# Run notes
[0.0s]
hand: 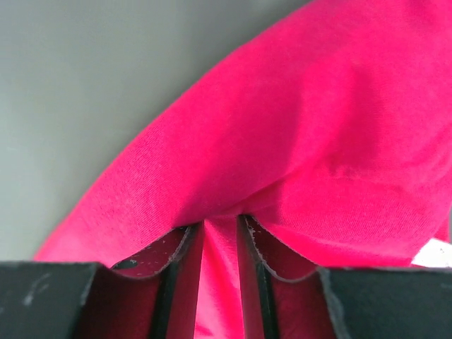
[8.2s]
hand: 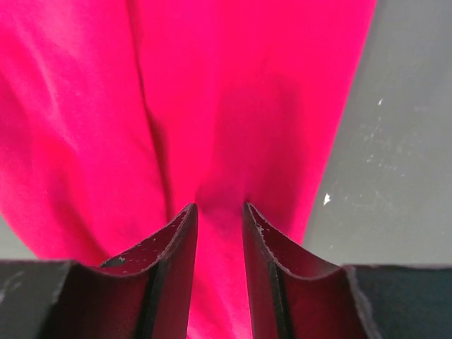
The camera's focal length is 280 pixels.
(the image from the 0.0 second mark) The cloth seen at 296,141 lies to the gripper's right.
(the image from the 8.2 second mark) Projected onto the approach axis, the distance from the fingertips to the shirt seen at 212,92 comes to 27 mm.
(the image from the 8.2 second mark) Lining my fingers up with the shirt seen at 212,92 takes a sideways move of 2 mm to the left.
